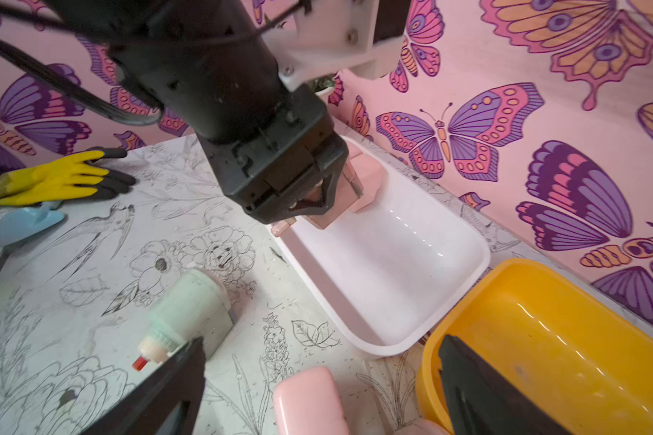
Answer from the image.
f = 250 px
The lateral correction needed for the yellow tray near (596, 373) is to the right.
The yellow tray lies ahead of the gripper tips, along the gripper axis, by 12.5 centimetres.
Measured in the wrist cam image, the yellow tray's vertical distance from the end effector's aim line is 20.7 centimetres down.
